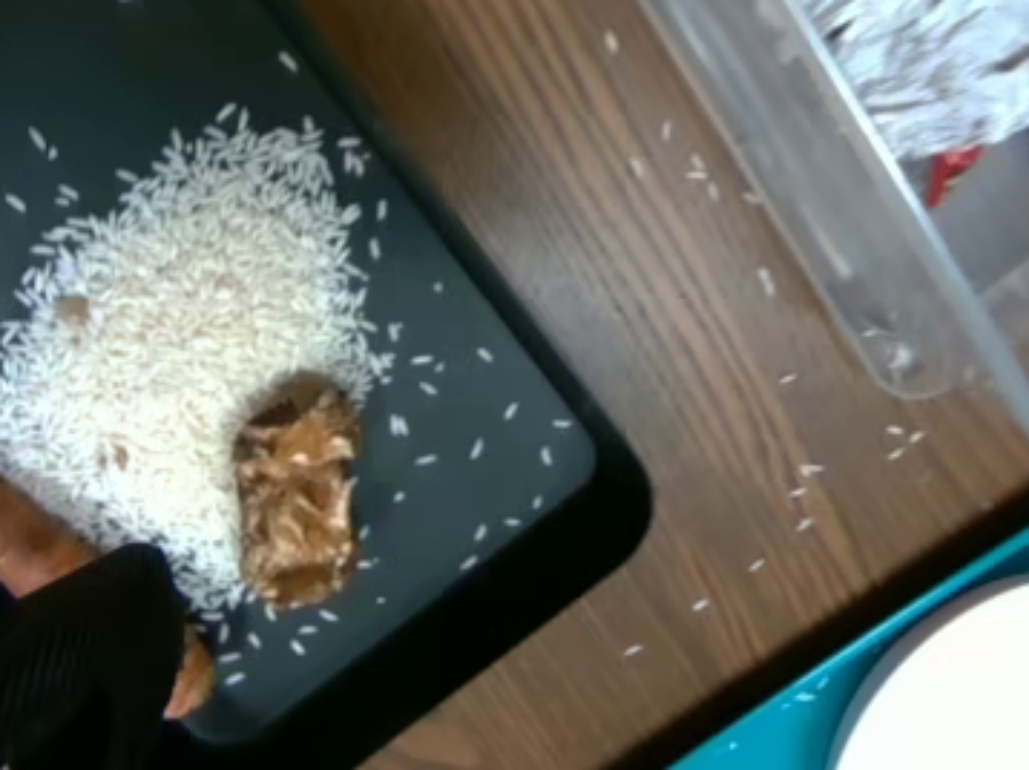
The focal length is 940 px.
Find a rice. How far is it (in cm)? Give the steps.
Position in the image: (208, 283)
Opposite edges: (75, 528), (316, 147)
Span in pixels = √((316 − 75)² + (528 − 147)²) = 451 px
True span ≈ 14.1 cm
Distance = focal length × true span ÷ span in pixels = 940 × 14.1 ÷ 451 = 29.4 cm
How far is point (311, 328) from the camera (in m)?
0.29
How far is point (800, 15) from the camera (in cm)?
21.2
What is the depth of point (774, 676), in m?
0.36
